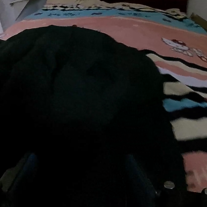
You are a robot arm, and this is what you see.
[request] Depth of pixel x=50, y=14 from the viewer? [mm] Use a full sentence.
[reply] In camera coordinates, pixel x=50, y=14 has a depth of 1017 mm.
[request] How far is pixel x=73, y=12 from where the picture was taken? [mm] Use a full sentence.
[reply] From where the picture was taken, pixel x=73, y=12 is about 1017 mm away.
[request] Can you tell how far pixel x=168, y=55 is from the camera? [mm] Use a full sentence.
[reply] The estimated depth of pixel x=168, y=55 from the camera is 555 mm.
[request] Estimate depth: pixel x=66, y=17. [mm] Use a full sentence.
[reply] The camera is separated from pixel x=66, y=17 by 912 mm.
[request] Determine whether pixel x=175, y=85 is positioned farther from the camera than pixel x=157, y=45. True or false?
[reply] False
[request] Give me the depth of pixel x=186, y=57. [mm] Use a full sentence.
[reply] The range from the camera to pixel x=186, y=57 is 564 mm.
